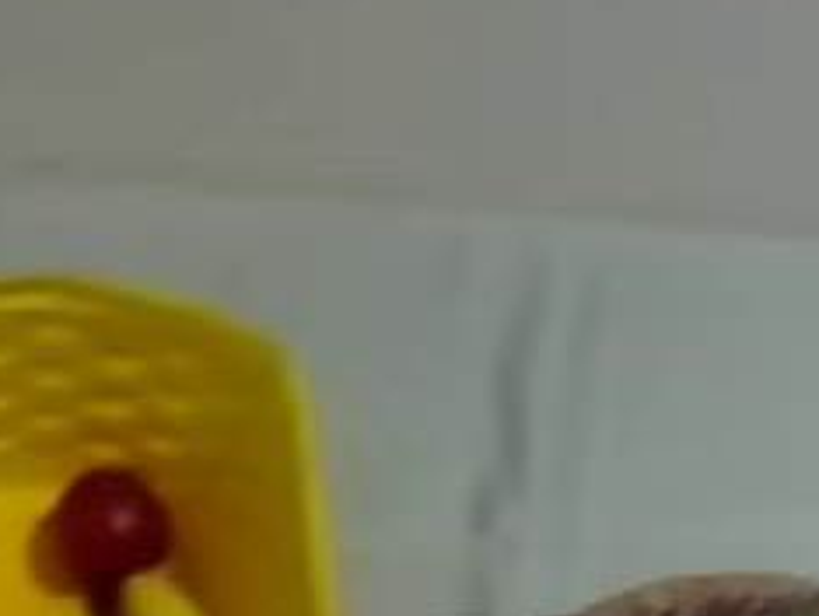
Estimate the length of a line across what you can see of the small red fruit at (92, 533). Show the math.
Actual span: about 4.5 cm
Edge pixels: (57, 507), (143, 572)
Span in the image = sqrt((143 - 57)^2 + (572 - 507)^2) = 108 px
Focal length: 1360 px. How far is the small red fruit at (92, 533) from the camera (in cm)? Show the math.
Depth = focal length * actual span / span in the image = 1360 * 4.5 / 108 = 56.7 cm
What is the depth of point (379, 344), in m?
0.710
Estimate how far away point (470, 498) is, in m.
0.648
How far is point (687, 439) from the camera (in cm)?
70.8
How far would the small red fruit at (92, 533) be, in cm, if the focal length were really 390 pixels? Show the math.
Depth = focal length * actual span / span in the image = 390 * 4.5 / 108 = 16.2 cm
